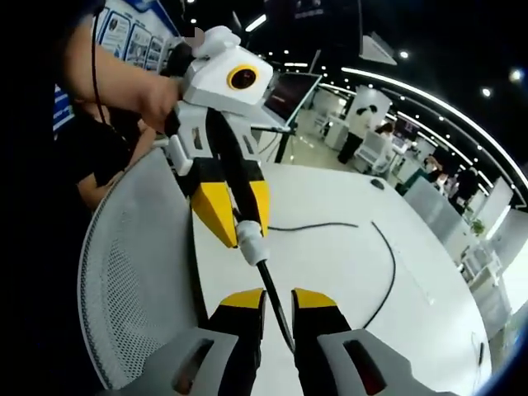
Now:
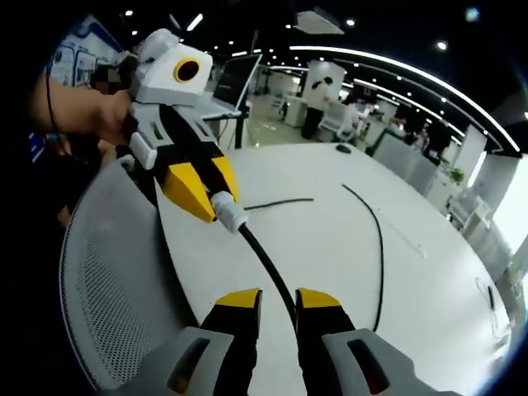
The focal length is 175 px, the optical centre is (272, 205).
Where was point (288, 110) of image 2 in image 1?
[329, 130]
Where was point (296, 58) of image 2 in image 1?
[346, 80]
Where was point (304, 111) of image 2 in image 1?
[345, 136]
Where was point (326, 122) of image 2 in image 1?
[362, 151]
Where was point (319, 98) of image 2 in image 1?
[361, 125]
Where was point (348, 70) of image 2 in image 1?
[394, 102]
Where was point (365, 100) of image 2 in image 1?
[404, 135]
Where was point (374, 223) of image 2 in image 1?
[390, 264]
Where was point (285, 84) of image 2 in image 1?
[331, 104]
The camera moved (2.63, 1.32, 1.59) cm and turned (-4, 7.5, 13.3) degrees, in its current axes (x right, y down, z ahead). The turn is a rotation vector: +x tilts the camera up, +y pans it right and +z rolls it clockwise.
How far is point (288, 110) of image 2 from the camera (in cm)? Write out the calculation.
Match in image 1: (329, 130)
Lens distortion: too large to triangulate
Depth by eye ≈ 387.0 cm
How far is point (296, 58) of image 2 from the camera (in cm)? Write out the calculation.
Match in image 1: (346, 80)
Lens distortion: too large to triangulate
Depth by eye ≈ 432.9 cm
